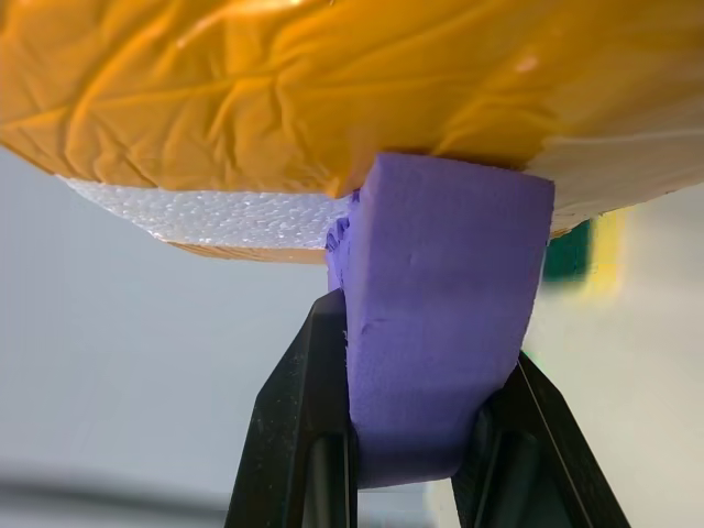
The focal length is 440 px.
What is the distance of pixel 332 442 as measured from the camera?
5.8cm

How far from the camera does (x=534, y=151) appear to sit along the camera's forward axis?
55 millimetres

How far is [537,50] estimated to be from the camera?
41mm

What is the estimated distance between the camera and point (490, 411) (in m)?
0.063

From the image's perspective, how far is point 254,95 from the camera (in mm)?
49

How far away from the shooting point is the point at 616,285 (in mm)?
367

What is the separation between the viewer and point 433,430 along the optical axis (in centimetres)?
6.5

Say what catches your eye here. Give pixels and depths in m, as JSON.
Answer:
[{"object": "purple foam handle", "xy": [440, 331], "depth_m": 0.059}]

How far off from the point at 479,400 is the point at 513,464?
10mm

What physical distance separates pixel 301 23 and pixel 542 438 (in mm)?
60

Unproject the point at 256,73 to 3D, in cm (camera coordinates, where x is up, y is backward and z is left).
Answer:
(2.0, -4.6, 1.0)

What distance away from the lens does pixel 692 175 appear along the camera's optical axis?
0.064m

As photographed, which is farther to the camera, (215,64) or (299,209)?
(299,209)

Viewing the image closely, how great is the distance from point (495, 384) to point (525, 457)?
1.1cm

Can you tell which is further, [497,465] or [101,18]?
[497,465]

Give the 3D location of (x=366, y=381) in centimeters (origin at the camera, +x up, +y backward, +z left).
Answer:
(-1.6, -6.0, -0.2)

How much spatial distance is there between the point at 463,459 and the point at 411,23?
62mm
